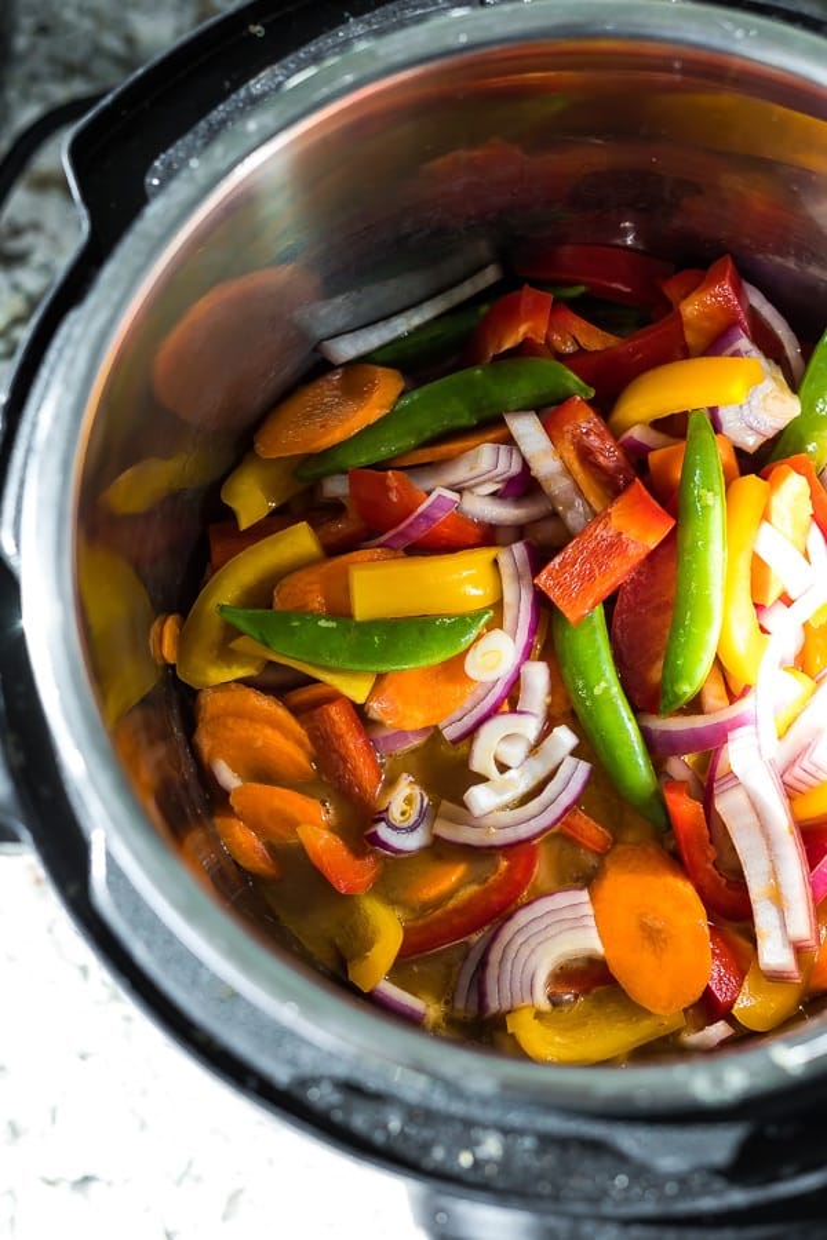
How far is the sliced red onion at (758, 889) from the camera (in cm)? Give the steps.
Opposite edges: (725, 774), (784, 980)
Actual size ≈ 5.4 cm
Apparent size = √((784 − 725)² + (980 − 774)²) = 214 px
Focal length ≈ 2360 px
Depth = focal length × actual size ÷ apparent size = 2360 × 5.4 ÷ 214 = 59.6 cm
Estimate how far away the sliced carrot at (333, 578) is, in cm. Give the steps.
Opposite edges: (273, 591), (399, 556)
Actual size ≈ 3.3 cm
Apparent size = √((399 − 273)² + (591 − 556)²) = 131 px
Depth = focal length × actual size ÷ apparent size = 2360 × 3.3 ÷ 131 = 59.5 cm
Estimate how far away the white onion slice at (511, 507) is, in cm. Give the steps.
Opposite edges: (460, 508), (552, 510)
Actual size ≈ 2.4 cm
Apparent size = √((552 − 460)² + (510 − 508)²) = 92 px
Depth = focal length × actual size ÷ apparent size = 2360 × 2.4 ÷ 92 = 61.6 cm
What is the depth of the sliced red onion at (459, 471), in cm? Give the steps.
Opposite edges: (418, 486), (519, 451)
Actual size ≈ 2.8 cm
Apparent size = √((519 − 418)² + (486 − 451)²) = 107 px
Depth = focal length × actual size ÷ apparent size = 2360 × 2.8 ÷ 107 = 61.8 cm
